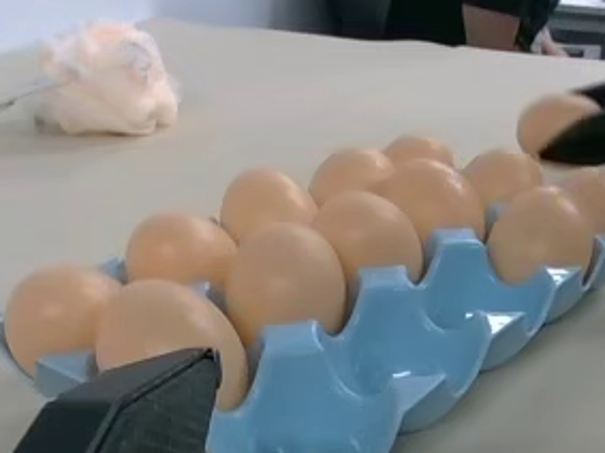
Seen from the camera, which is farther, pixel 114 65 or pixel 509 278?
pixel 114 65

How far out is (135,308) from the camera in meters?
0.24

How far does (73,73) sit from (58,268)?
13.45 inches

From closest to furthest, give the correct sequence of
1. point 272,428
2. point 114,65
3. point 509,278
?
point 272,428
point 509,278
point 114,65

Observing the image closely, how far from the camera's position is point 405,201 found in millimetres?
312

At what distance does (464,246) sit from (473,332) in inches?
1.61

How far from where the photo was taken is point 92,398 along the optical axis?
0.08m

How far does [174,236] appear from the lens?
0.28m

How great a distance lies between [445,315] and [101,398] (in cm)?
20.5

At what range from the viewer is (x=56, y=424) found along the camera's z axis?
77 mm

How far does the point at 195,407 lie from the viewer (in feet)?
0.32

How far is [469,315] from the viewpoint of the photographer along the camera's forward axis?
277 millimetres

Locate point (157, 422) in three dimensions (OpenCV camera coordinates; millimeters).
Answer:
(-14, 19, 84)

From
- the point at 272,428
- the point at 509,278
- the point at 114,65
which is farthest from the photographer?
the point at 114,65

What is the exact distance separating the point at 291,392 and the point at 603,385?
0.374 ft

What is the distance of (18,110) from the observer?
669 mm

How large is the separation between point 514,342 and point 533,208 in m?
0.06

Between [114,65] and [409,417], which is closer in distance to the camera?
[409,417]

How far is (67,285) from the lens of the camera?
0.26 m

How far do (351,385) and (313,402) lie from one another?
0.02 metres

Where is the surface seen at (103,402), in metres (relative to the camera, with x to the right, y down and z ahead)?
(-0.018, 0.016, 0.080)

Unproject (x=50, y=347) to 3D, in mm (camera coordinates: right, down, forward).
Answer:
(-72, 36, 255)

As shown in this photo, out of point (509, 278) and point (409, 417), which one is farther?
point (509, 278)
